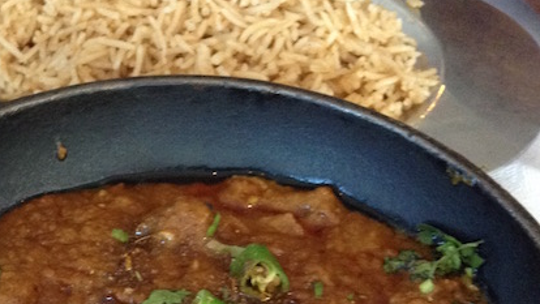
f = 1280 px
How far off is the oval metal platter at x=442, y=31 from whoever took this picture? Give it in millimetres. Just the number.
429
Work out how long the chopped coriander garnish at x=442, y=261 is. Give it in millimetres. Just the number.
24
